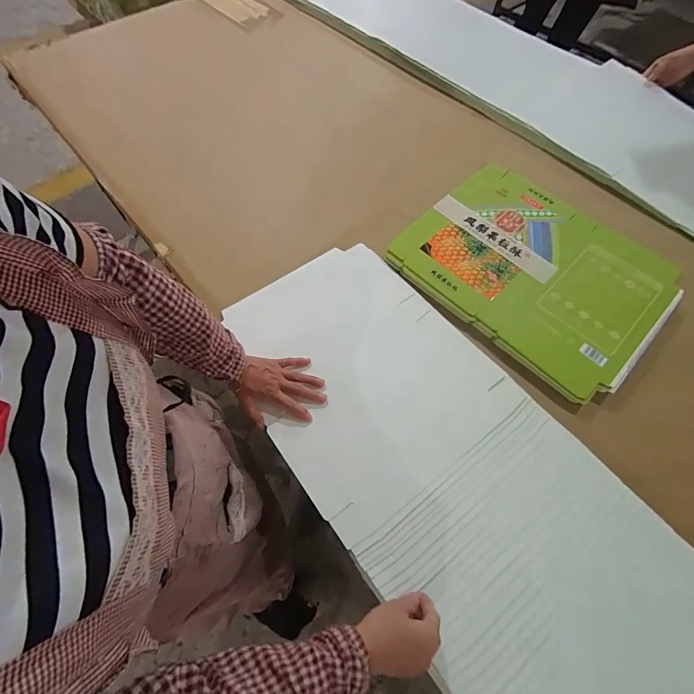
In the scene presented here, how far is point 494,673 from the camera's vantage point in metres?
0.469

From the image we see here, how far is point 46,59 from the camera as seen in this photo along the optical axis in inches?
46.95

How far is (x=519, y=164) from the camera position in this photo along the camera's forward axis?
102.3 cm

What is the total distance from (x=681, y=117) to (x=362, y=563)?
1.424 m

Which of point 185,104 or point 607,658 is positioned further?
point 185,104

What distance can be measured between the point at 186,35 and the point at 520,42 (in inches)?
45.53

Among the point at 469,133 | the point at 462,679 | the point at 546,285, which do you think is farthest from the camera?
the point at 469,133

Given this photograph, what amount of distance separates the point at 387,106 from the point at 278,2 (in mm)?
603

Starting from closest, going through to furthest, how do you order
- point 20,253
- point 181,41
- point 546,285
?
point 20,253 < point 546,285 < point 181,41

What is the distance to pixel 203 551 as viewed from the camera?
0.434 m

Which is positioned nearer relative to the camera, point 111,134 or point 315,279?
point 315,279

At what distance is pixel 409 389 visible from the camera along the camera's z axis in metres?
0.696

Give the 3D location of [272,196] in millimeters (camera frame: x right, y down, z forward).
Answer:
(-323, -649, 1544)

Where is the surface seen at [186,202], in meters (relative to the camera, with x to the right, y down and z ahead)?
(-0.689, -0.621, 1.528)

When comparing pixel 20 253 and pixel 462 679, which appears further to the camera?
pixel 462 679

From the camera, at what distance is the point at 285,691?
332 mm

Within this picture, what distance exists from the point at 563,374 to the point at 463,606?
15.97 inches

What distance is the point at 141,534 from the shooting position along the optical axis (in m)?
0.223

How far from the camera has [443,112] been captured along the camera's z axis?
1099 millimetres

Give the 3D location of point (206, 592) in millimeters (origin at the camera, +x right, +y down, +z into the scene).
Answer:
(-189, 331, 482)

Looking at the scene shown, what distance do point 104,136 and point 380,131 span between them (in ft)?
3.447

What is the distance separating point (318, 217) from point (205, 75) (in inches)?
24.61

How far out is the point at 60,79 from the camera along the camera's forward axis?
123.0 cm
